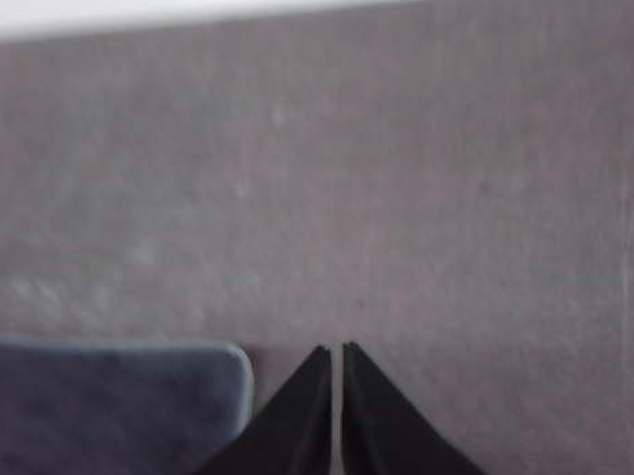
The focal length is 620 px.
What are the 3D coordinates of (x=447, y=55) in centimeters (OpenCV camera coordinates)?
(11.9, -16.6, 55.7)

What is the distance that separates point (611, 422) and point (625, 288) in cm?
8.9

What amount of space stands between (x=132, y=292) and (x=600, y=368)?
1.013 feet

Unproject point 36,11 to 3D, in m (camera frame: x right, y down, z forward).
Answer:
(-0.317, -0.256, 0.707)

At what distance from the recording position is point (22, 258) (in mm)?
487

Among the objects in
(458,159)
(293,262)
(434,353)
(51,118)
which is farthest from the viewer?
(51,118)

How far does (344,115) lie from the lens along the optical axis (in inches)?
20.79

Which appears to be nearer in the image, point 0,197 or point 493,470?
point 493,470

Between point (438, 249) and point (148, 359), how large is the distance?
20.5 centimetres

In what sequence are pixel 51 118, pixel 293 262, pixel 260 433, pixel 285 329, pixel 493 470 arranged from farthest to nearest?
pixel 51 118, pixel 293 262, pixel 285 329, pixel 493 470, pixel 260 433

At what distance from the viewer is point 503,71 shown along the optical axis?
529mm

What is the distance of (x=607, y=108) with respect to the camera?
0.478 metres

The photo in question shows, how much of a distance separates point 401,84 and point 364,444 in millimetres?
489

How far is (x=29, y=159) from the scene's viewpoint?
564mm

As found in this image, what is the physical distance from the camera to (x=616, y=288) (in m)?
0.379

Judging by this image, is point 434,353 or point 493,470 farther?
point 434,353

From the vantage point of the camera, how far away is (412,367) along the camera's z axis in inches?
14.55

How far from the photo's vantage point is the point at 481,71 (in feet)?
1.751

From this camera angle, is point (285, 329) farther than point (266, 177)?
No

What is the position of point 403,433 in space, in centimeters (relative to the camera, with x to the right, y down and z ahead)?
(1.2, 2.8, 8.9)

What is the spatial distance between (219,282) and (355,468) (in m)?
0.344

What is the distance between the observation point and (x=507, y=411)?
0.343 meters

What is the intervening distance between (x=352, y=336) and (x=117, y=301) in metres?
0.172
